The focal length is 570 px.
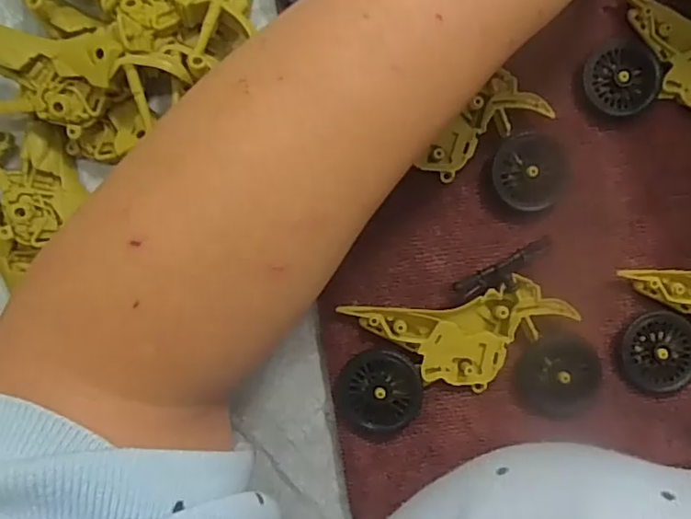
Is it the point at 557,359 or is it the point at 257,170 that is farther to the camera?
the point at 557,359

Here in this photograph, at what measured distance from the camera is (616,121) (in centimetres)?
27.3

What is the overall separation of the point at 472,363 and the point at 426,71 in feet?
0.478

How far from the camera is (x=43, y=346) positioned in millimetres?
152

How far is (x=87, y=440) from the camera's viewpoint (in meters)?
0.146

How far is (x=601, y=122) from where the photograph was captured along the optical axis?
0.895ft

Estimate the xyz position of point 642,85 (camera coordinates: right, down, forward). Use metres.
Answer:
(0.141, -0.083, 0.270)

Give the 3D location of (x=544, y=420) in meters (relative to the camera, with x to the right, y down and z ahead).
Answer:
(0.094, 0.076, 0.268)

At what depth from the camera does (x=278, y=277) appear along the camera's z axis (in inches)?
6.49

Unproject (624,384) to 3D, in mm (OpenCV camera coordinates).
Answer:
(131, 58, 267)

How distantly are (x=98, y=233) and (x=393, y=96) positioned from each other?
0.296ft

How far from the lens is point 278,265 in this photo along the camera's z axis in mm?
163

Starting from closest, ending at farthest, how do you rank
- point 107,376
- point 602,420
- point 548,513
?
1. point 107,376
2. point 548,513
3. point 602,420

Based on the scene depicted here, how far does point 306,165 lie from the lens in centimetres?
15.8

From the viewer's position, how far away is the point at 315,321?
0.895 feet

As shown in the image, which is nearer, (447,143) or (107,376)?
(107,376)

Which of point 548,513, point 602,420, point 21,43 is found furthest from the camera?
point 602,420

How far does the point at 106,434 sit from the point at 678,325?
0.250 metres

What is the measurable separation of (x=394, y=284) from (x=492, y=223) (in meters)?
0.055

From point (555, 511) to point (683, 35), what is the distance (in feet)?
0.732

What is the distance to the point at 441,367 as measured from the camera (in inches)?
10.33

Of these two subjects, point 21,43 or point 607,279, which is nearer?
point 21,43

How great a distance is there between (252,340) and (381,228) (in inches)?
4.42
